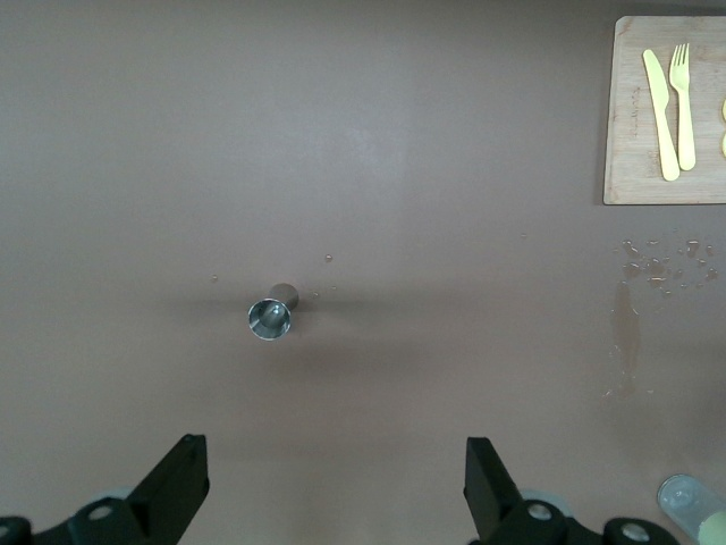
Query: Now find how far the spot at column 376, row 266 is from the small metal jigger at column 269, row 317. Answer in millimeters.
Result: 166 mm
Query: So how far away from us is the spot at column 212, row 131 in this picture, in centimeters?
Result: 56.0 cm
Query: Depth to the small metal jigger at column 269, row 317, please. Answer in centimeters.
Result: 51.8 cm
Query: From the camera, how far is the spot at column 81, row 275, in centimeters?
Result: 58.2 cm
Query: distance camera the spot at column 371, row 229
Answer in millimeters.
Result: 595 mm
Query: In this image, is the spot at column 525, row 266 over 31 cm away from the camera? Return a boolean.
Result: true
